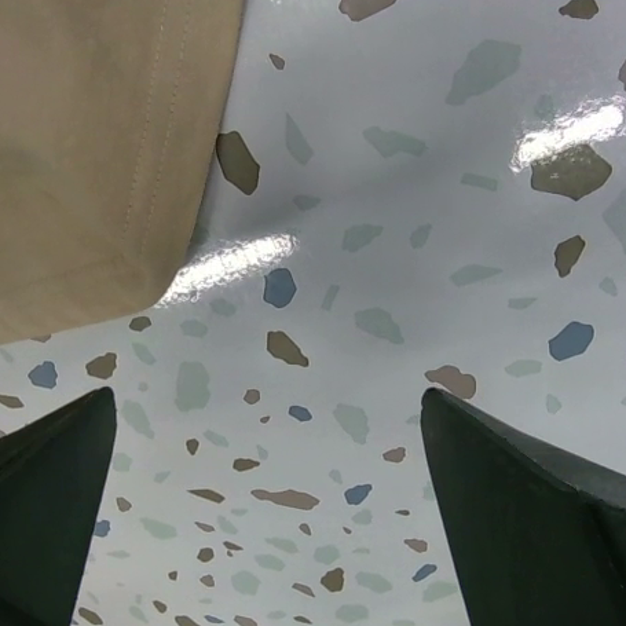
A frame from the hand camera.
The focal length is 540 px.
Q1. Do we move right or left to line up with the tan cloth at x=46, y=125?
A: left
B: right
A1. A

Q2. How far must the end effector move forward until its tips are level with the tan cloth at x=46, y=125?
A: 17cm
B: 12cm
C: 8cm
A2. C

